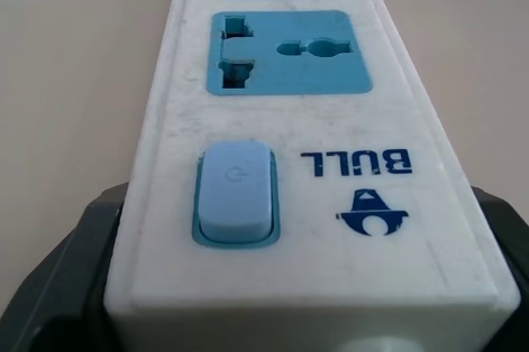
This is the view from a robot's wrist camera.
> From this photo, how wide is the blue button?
The blue button is approximately 0.4 in in width.
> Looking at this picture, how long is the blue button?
The estimate for the length of the blue button is 0.6 in.
